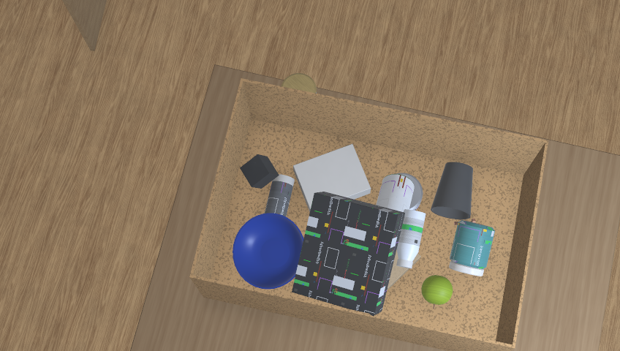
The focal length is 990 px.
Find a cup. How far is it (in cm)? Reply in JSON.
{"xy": [454, 191], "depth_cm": 199.0}
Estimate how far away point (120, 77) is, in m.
3.175
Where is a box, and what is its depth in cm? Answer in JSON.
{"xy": [333, 175], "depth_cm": 204.3}
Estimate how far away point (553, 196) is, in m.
2.068
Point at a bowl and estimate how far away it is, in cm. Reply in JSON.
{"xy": [267, 251], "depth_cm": 200.0}
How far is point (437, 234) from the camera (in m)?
2.045
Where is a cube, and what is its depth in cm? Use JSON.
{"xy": [259, 171], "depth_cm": 200.6}
